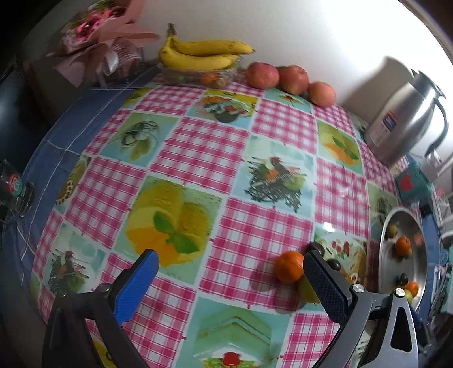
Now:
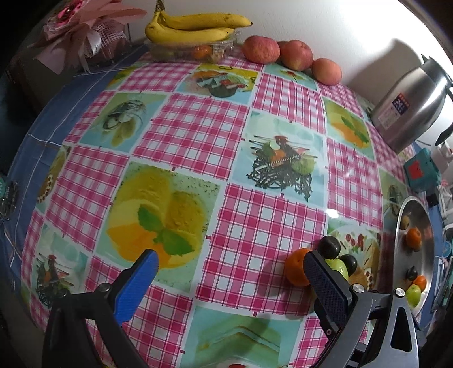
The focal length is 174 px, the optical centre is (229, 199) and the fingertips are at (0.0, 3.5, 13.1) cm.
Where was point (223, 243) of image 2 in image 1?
[224, 245]
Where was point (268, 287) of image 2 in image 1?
[261, 283]
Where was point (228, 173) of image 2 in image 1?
[229, 188]
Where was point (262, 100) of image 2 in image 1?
[260, 125]
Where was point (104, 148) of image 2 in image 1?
[124, 162]
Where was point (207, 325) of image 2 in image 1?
[207, 314]
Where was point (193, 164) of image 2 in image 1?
[200, 180]
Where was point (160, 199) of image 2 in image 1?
[172, 208]
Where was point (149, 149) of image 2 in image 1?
[164, 166]
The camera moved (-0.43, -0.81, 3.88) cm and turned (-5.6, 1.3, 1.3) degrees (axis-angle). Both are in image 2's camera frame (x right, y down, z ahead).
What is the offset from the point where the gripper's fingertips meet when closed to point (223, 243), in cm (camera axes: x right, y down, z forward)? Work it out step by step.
In image 1: (224, 245)
Lens distortion: small
Corrected for the turn = (224, 245) rotated by (5.6, -1.3, -1.3) degrees = (221, 227)
Parallax in y = 227 - 243 = -16 px
Pixels from centre = 227 - 199 = 28 px
Depth = (focal length * move down - pixels from centre * move ahead) / parallax = (174 * (-0.81) - 28 * 3.88) / (-16) = (-140.94 - 108.64) / (-16) = -249.58 / (-16) = 15.6 cm
Right of the camera = (x - centre x) * depth / focal length = (223 - 229) * 15.6 / 174 = -0.5 cm
Down from the camera = (y - centre y) * depth / focal length = (243 - 199) * 15.6 / 174 = 3.9 cm
From the fingertips = (right, down, depth) - fingertips = (-0.5, 3.9, 15.6) - (0.0, 3.5, 13.1) = (-0.5, 0.4, 2.5) cm
Would closing now pinch that exact spot? no
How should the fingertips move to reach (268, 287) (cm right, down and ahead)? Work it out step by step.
In image 1: (261, 283)
Lens distortion: significant, but it mostly cancels in the depth
Corrected for the turn = (261, 283) rotated by (5.6, -1.3, -1.3) degrees = (257, 262)
Parallax in y = 262 - 287 = -25 px
Pixels from centre = 262 - 199 = 63 px
Depth = (focal length * move down - pixels from centre * move ahead) / parallax = (174 * (-0.81) - 63 * 3.88) / (-25) = (-140.94 - 244.44) / (-25) = -385.38 / (-25) = 15.4 cm
Right of the camera ~ 3.9 cm
Down from the camera ~ 8.7 cm
From the fingertips = (right, down, depth) - fingertips = (3.9, 8.7, 15.4) - (0.0, 3.5, 13.1) = (3.9, 5.2, 2.3) cm
Would closing now pinch that exact spot? no
